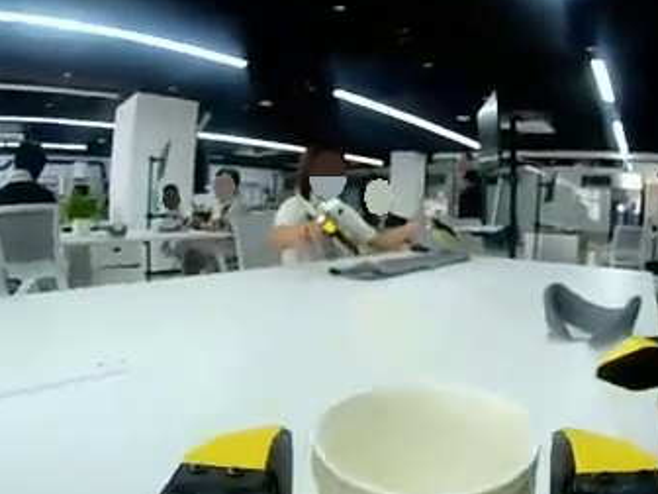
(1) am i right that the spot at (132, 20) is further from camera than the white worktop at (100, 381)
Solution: yes
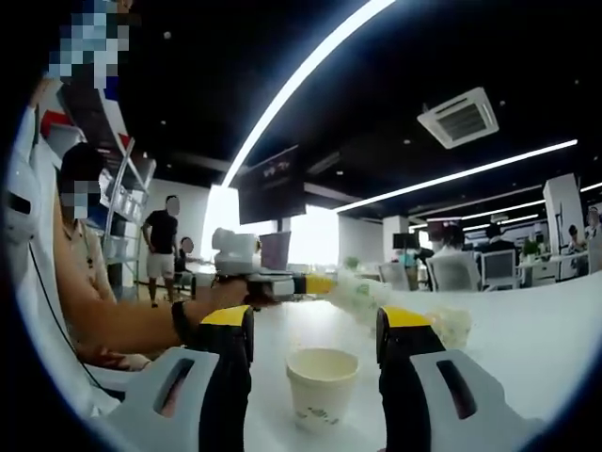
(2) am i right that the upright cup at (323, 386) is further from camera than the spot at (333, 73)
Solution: no
